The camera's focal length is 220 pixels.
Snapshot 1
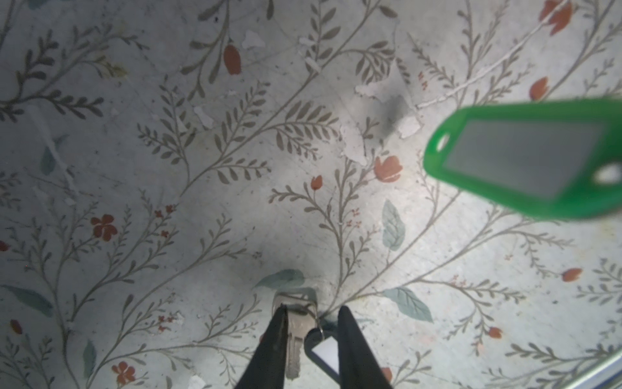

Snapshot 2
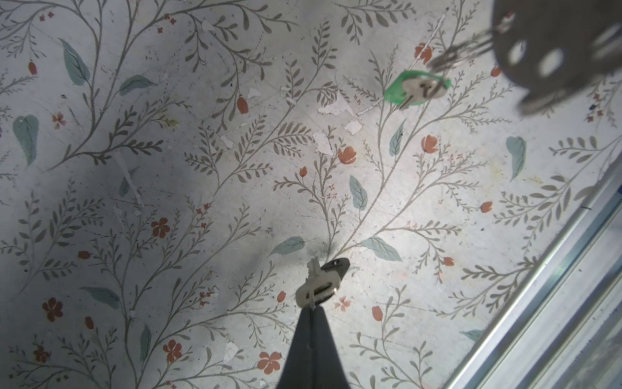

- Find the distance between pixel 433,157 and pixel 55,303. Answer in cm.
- About 29.9 centimetres
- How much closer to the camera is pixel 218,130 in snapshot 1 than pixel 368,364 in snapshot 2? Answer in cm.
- 6.4 centimetres
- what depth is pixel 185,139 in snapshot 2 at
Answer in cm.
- About 15.6 centimetres
